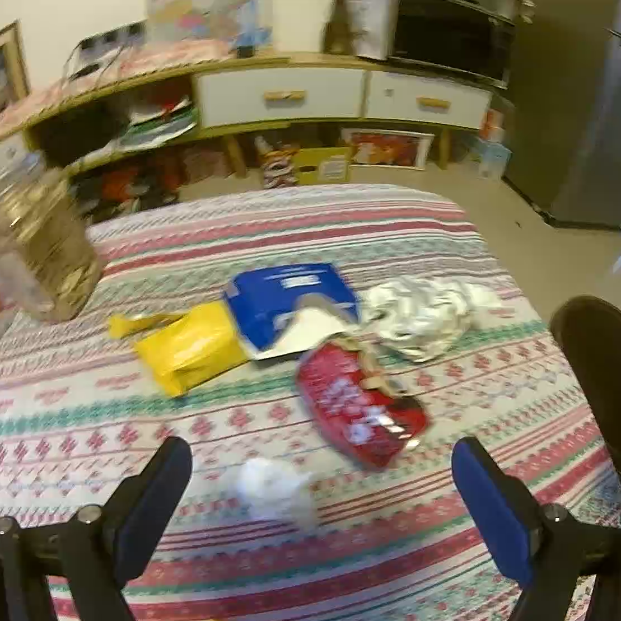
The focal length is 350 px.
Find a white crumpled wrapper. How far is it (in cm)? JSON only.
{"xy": [425, 316], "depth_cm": 23.4}
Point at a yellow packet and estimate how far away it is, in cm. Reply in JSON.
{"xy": [190, 349], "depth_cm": 23.5}
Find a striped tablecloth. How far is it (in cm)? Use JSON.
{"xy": [56, 400], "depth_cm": 21.8}
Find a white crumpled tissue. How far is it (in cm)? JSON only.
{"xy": [277, 492], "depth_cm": 19.6}
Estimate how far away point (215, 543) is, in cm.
18.1
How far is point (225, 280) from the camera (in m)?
0.30
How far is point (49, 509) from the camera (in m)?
0.17
